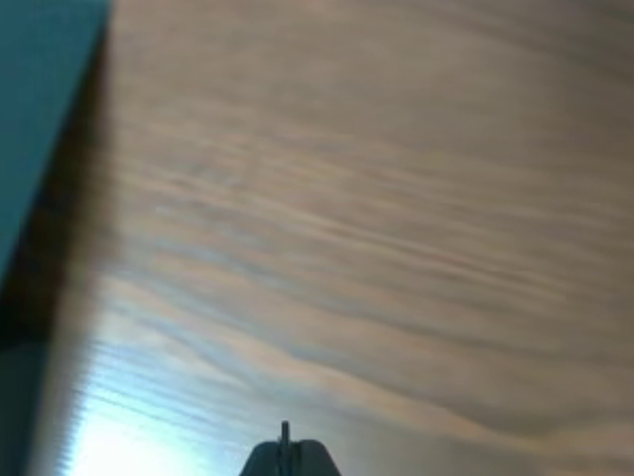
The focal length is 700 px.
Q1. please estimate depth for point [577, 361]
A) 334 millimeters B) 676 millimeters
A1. A

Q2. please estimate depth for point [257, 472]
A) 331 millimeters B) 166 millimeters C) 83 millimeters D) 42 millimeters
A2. C

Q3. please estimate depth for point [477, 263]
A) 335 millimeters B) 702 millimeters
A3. A

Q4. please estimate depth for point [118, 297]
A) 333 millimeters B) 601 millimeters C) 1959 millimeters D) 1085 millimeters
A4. A

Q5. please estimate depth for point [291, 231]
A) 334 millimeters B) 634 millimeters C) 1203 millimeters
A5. A

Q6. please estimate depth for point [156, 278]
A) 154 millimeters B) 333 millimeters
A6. B

